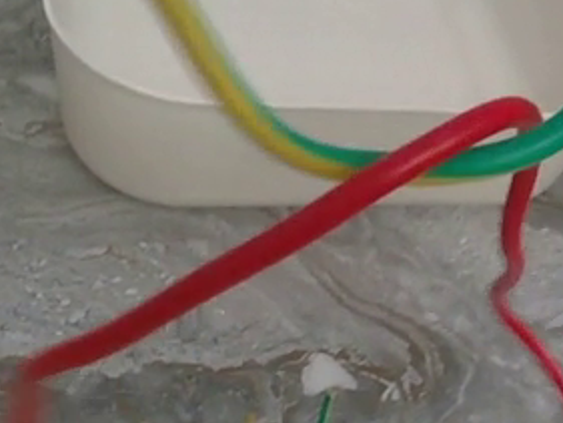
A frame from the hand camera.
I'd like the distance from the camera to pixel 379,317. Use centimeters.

32.9

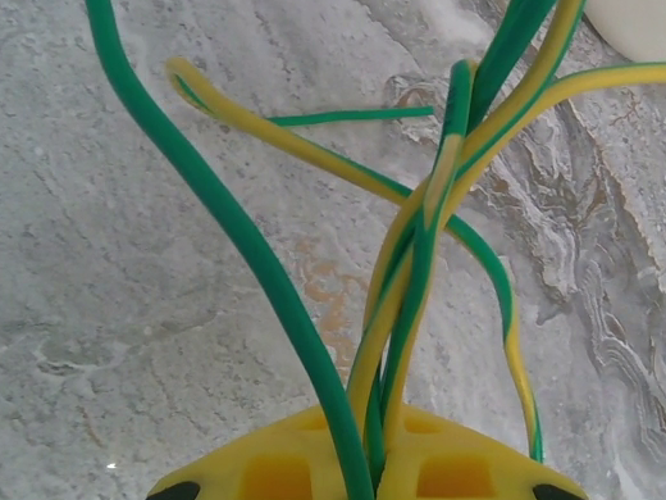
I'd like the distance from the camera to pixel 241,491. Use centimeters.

6.5

